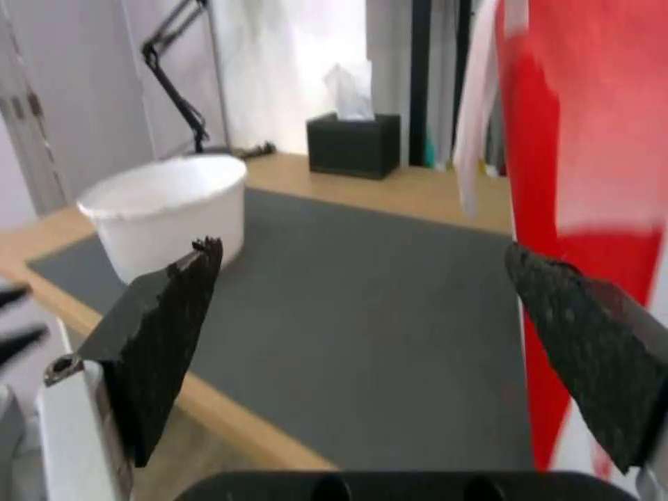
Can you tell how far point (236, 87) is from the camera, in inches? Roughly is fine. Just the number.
43

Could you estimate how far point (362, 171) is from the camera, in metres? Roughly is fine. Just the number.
0.80

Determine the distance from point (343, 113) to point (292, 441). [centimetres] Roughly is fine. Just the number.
66

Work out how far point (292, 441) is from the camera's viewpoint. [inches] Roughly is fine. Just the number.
12

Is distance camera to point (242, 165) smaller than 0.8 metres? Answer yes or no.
yes

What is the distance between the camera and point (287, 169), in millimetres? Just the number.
905

